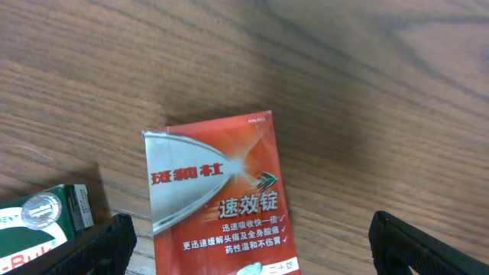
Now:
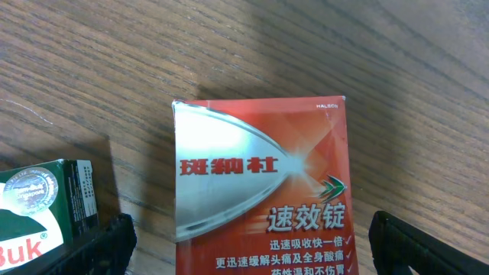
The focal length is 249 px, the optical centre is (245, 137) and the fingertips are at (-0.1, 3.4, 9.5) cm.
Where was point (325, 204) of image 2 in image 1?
[261, 193]
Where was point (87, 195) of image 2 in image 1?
[84, 211]
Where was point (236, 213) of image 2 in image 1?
[195, 207]
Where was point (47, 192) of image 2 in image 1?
[54, 210]
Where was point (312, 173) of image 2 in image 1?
[249, 171]
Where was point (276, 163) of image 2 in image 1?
[222, 167]
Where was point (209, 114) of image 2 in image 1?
[169, 137]
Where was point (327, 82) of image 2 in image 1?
[269, 100]
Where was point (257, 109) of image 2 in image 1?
[204, 129]
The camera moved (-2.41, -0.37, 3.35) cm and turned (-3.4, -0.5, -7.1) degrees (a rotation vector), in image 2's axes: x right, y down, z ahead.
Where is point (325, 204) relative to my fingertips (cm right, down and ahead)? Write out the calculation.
Match in image 1: (261, 193)
Lens distortion: small
With the camera's turn undone = (261, 193) rotated by (3.4, 0.5, 7.1) degrees = (257, 179)
Parallax in x = 257 - 325 = -68 px
Pixels from centre = 257 - 245 = 12 px
Depth = (focal length * move right - pixels from centre * move ahead) / parallax = (249 * (-2.41) - 12 * 3.35) / (-68) = (-600.09 - 40.2) / (-68) = -640.29 / (-68) = 9.4 cm
Right of the camera = (x - centre x) * depth / focal length = (325 - 245) * 9.4 / 249 = 3.0 cm
Down from the camera = (y - centre y) * depth / focal length = (204 - 137) * 9.4 / 249 = 2.5 cm
From the fingertips = (right, down, depth) - fingertips = (3.0, 2.5, 9.4) - (-0.1, 3.4, 9.5) = (3.1, -0.9, -0.1) cm
Between the fingers? maybe
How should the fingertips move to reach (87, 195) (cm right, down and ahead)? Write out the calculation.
Match in image 1: (84, 211)
Lens distortion: small
With the camera's turn undone = (84, 211) rotated by (3.4, 0.5, 7.1) degrees = (82, 175)
Parallax in y = 175 - 195 = -20 px
Pixels from centre = 175 - 137 = 38 px
Depth = (focal length * move down - pixels from centre * move ahead) / parallax = (249 * (-0.37) - 38 * 3.35) / (-20) = (-92.13 - 127.3) / (-20) = -219.43 / (-20) = 11.0 cm
Right of the camera = (x - centre x) * depth / focal length = (87 - 245) * 11.0 / 249 = -7.0 cm
Down from the camera = (y - centre y) * depth / focal length = (195 - 137) * 11.0 / 249 = 2.6 cm
From the fingertips = (right, down, depth) - fingertips = (-7.0, 2.6, 11.0) - (-0.1, 3.4, 9.5) = (-6.9, -0.8, 1.5) cm
Between the fingers? no
